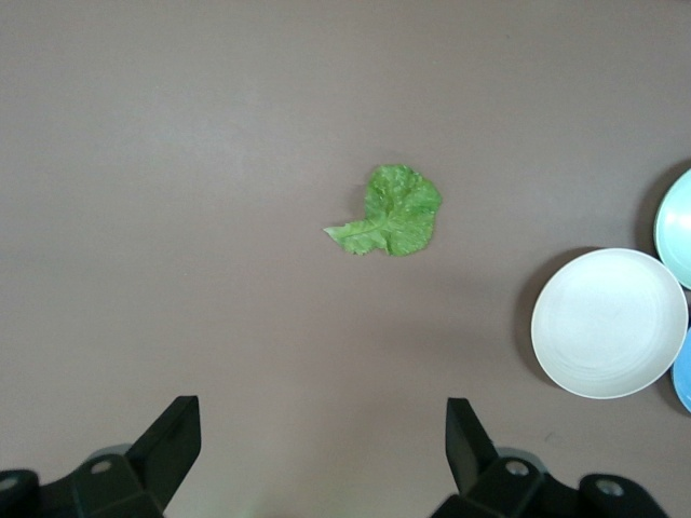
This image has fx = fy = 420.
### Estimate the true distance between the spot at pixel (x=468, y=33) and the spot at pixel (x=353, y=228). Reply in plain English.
The spot at pixel (x=353, y=228) lies at a distance from the spot at pixel (x=468, y=33) of about 0.313 m.

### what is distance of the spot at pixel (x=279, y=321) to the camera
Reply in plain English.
From the lens, the spot at pixel (x=279, y=321) is about 0.642 m away.

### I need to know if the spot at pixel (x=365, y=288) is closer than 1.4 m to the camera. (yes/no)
Yes

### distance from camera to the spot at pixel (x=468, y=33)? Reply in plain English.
The camera is separated from the spot at pixel (x=468, y=33) by 0.576 m.

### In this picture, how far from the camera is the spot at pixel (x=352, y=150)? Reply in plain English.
Along the camera's viewing axis, the spot at pixel (x=352, y=150) is 0.602 m out.

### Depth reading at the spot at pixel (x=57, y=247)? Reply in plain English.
The distance from the camera to the spot at pixel (x=57, y=247) is 0.631 m.

